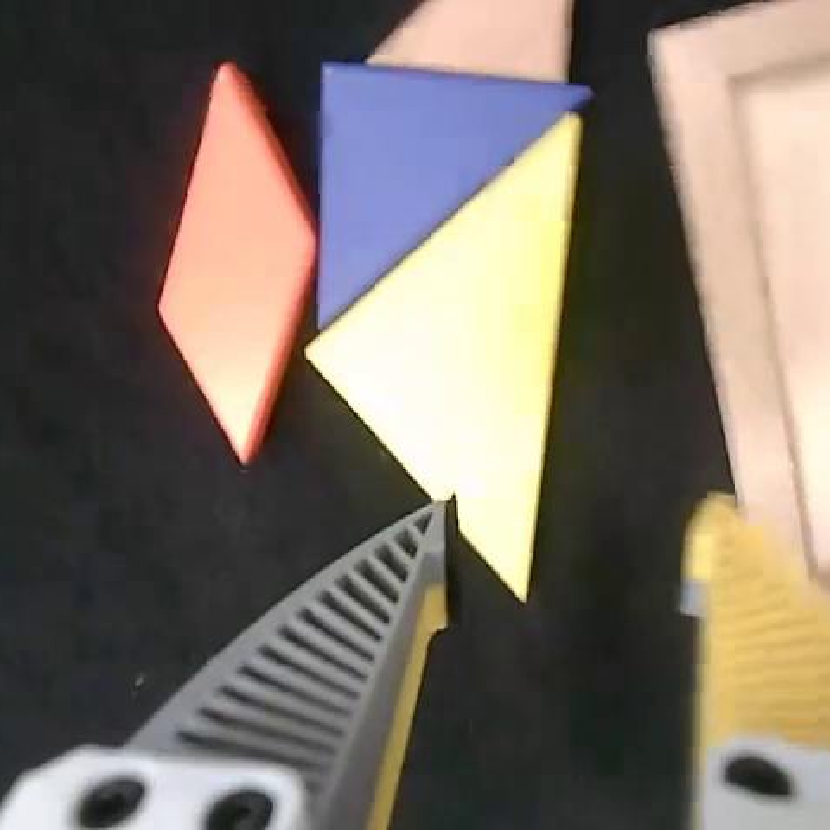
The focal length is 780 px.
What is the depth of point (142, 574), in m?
0.178
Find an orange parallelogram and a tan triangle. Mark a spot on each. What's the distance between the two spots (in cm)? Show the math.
Orange parallelogram: pixel (239, 286), depth ~ 15.1 cm
Tan triangle: pixel (488, 35), depth ~ 13.5 cm
Offset across the image ~ 6.3 cm
Depth offset = 15.1 - 13.5 = 1.6 cm
Straight-line distance = sqrt(offset across the image**2 + depth offset**2) = sqrt(6.3**2 + 1.6**2) = 6.5 cm
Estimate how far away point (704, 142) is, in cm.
14.2
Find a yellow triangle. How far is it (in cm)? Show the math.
Position in the image: (471, 370)
Edges: (322, 332), (554, 357)
Span in pixels = sqrt((554 - 322)**2 + (357 - 332)**2) = 233 px
Physical span ~ 4.6 cm
Distance = focal length * physical span / span in pixels = 780 * 4.6 / 233 = 15.4 cm
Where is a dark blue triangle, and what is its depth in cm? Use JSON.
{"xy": [402, 173], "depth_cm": 14.3}
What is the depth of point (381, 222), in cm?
14.6
